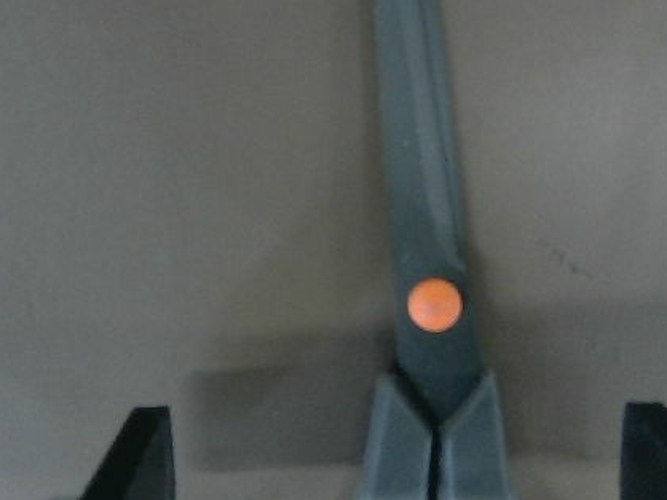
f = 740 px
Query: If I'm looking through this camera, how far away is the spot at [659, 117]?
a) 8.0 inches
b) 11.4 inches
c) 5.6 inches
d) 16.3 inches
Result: c
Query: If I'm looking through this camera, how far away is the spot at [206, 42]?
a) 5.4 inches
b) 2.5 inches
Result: a
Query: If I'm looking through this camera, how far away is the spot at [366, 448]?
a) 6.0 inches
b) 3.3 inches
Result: a
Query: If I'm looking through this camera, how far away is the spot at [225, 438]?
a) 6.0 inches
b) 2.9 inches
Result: a
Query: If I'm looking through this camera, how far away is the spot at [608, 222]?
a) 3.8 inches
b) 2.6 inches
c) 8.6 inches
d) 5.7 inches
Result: d
